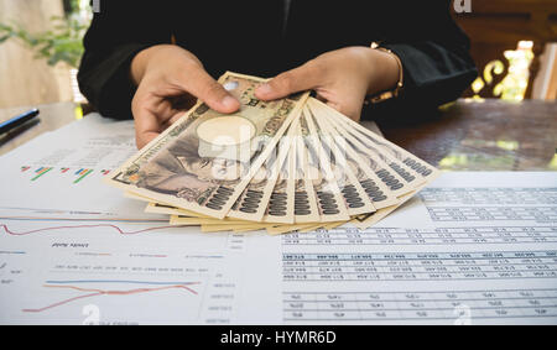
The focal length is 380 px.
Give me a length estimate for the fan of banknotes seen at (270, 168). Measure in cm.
around 26 centimeters
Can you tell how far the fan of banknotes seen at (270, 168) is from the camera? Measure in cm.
around 32 centimeters
